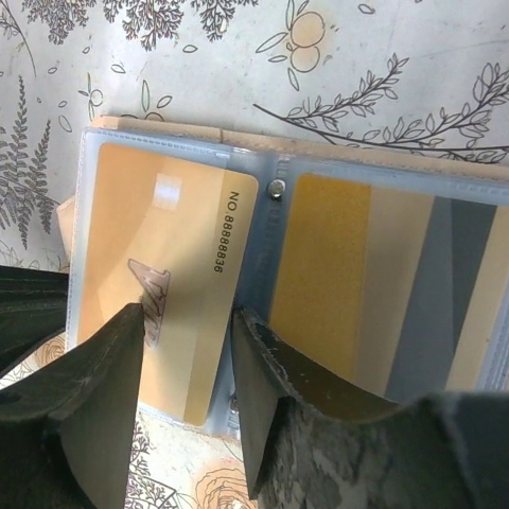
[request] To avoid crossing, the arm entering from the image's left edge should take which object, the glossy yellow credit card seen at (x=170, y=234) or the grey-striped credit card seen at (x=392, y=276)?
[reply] The glossy yellow credit card.
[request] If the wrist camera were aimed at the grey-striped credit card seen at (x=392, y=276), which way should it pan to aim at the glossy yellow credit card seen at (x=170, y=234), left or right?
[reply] Left.
